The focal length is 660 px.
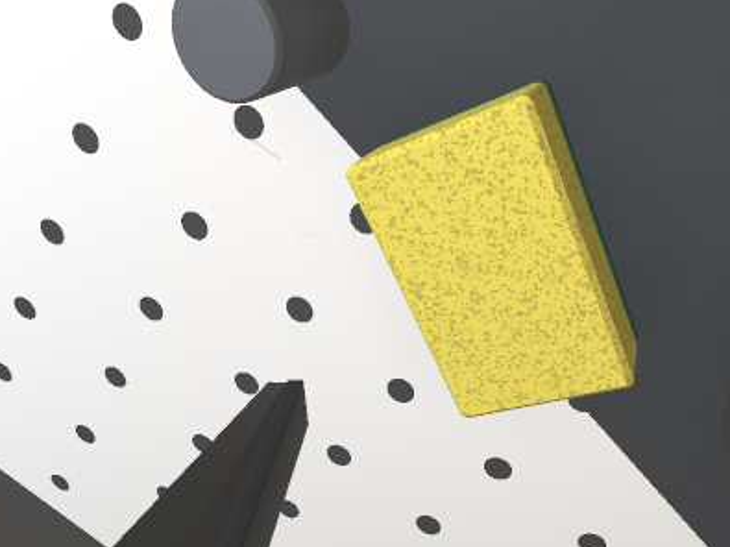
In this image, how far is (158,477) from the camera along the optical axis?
0.36 m

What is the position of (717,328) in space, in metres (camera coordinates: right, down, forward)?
(0.117, 0.018, 0.204)

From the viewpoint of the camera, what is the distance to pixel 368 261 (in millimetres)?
248

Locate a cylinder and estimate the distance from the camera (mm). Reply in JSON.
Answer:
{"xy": [257, 30], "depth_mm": 178}

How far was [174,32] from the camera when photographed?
0.616ft

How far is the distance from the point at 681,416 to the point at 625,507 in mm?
51

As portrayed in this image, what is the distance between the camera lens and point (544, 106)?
0.594 feet

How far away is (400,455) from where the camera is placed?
0.28 meters

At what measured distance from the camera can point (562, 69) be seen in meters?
0.19

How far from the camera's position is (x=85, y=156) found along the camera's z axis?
0.28 metres

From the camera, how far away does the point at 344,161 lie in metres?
0.23

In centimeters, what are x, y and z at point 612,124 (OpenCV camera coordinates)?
(7.5, -4.5, 19.3)

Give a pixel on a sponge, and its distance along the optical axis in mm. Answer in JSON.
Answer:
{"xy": [501, 254], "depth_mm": 191}
